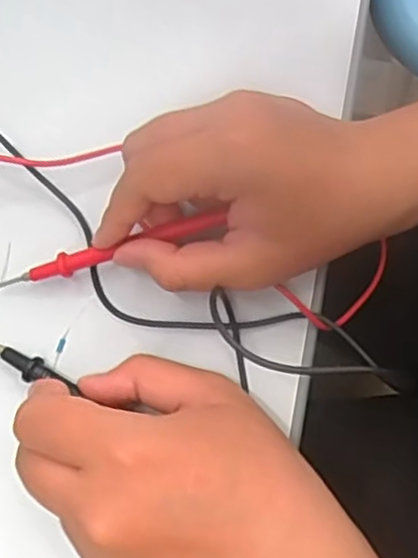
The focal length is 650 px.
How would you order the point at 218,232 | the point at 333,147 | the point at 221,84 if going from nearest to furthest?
the point at 333,147 → the point at 218,232 → the point at 221,84

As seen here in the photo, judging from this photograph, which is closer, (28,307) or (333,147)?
(333,147)

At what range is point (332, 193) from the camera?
0.803ft

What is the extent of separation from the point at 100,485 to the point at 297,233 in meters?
0.112

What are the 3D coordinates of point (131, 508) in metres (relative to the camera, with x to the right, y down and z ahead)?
(-0.024, 0.073, 0.223)

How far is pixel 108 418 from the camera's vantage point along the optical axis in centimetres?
23.6

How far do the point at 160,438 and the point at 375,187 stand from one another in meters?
0.123

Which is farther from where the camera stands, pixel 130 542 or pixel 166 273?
pixel 166 273

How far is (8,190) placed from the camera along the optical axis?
0.314 meters

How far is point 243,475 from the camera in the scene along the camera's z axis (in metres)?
0.230

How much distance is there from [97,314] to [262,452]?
0.102 meters

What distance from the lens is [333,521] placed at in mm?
241

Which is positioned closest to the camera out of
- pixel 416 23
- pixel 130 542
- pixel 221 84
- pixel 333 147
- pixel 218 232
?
pixel 130 542

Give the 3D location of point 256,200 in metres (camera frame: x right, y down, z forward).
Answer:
(0.018, -0.030, 0.243)

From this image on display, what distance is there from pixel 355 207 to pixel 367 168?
0.017 metres

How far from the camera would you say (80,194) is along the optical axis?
12.32 inches

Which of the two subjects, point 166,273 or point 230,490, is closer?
point 230,490

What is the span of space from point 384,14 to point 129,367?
18.68 inches

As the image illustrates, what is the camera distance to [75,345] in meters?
0.300

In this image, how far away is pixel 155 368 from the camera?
0.898ft

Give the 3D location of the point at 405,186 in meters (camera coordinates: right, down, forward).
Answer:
(0.081, -0.038, 0.260)

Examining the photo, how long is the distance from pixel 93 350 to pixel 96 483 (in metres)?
0.084

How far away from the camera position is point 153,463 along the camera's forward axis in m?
0.224
